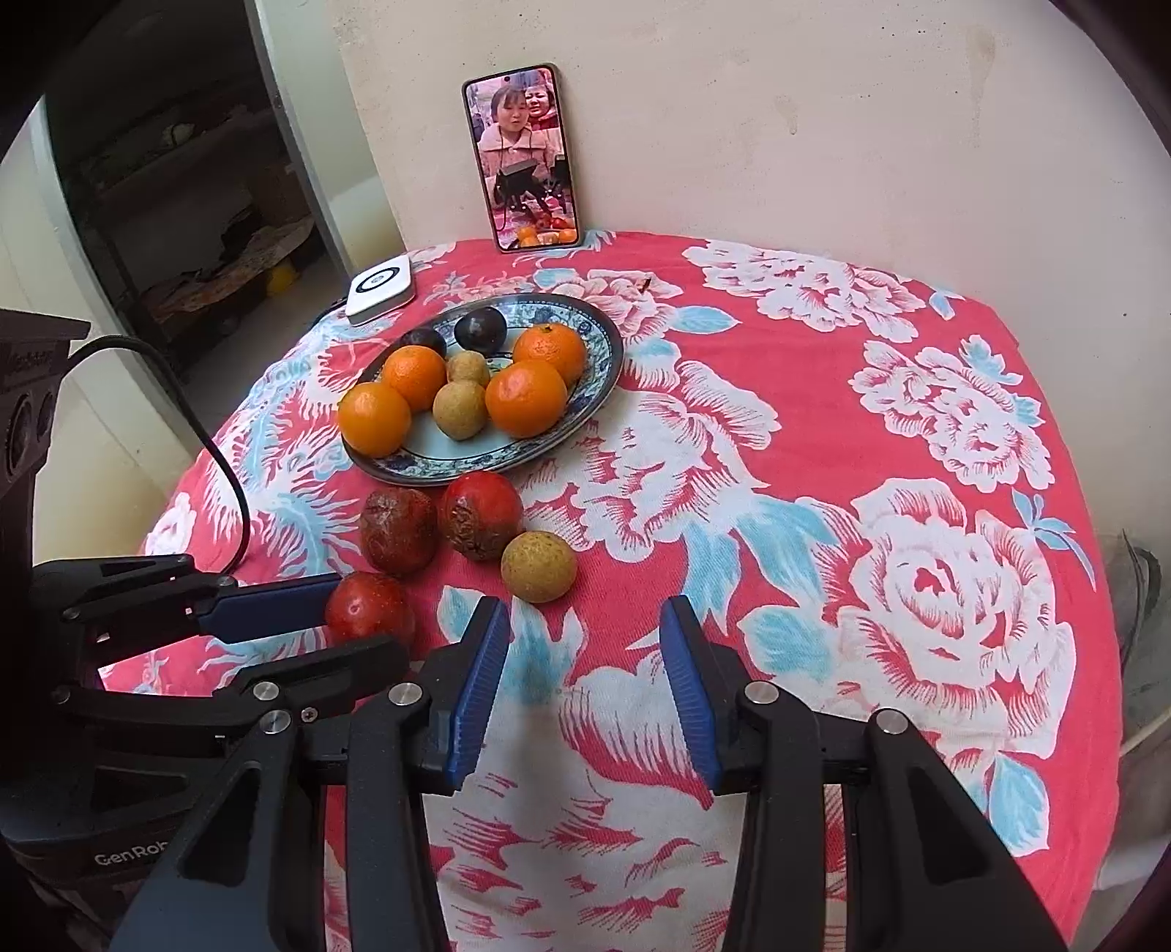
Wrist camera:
- Can you confirm whether the tan round fruit located at x=539, y=563 is wider than 4.2 centimetres?
(A) Yes
(B) No
- (B) No
- Moving the cloth located at x=823, y=451 horizontally to reach the tan round fruit located at x=539, y=563: right or left?
(A) right
(B) left
- (B) left
- Which way must the brownish-yellow round fruit located at x=465, y=365 move to reach the cloth located at x=823, y=451, left or right?
(A) left
(B) right
- (B) right
